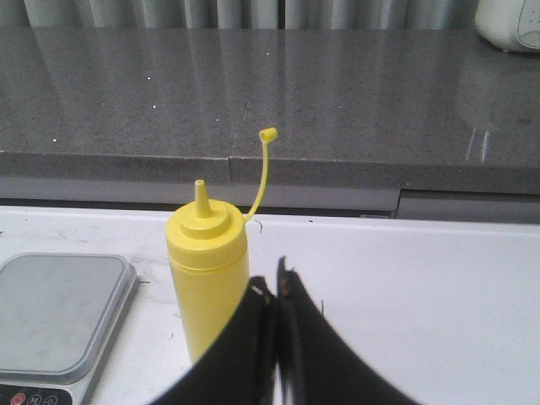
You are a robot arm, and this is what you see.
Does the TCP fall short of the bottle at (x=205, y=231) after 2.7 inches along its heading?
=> Yes.
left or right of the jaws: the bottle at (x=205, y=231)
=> The answer is left.
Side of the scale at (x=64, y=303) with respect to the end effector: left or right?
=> Going by the photo, left.
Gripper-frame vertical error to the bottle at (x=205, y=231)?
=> It's 2.3 inches down in the gripper's frame.
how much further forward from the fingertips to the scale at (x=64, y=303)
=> Roughly 9.8 inches ahead of the tips.
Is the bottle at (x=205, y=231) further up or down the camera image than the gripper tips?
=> The bottle at (x=205, y=231) is further up in the camera image.
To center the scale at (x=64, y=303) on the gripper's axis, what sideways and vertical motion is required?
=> Go 8.1 inches left and 6.9 inches down.
